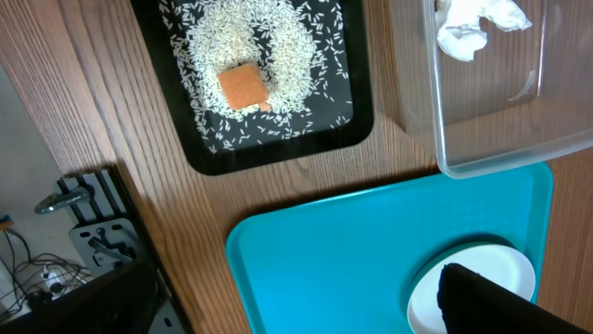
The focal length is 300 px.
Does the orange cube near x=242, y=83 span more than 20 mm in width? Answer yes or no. yes
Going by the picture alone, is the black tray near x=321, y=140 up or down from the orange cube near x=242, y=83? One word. down
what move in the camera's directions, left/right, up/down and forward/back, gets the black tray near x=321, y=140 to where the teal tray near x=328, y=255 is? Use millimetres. 14 right, 144 down and 65 forward
